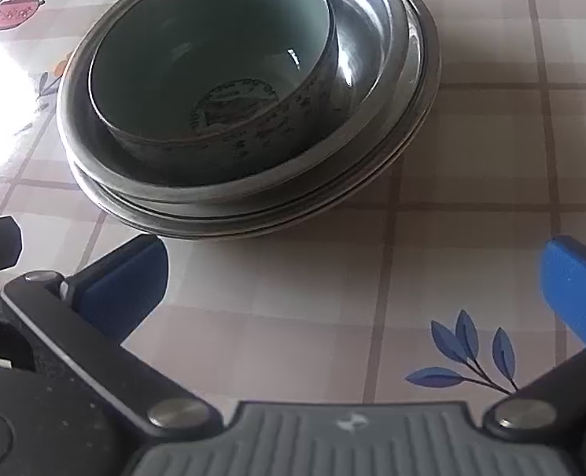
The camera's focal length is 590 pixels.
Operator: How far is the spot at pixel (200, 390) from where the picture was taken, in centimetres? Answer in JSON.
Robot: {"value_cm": 24.2}
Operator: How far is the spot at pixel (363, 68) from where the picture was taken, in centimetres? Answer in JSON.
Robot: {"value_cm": 25.1}
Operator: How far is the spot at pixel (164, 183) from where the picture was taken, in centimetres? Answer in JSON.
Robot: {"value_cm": 24.9}
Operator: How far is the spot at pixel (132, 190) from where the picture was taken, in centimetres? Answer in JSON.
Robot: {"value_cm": 24.4}
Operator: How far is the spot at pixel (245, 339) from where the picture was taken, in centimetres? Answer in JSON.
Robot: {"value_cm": 25.0}
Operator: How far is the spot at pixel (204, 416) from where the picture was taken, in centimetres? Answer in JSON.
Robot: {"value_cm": 6.2}
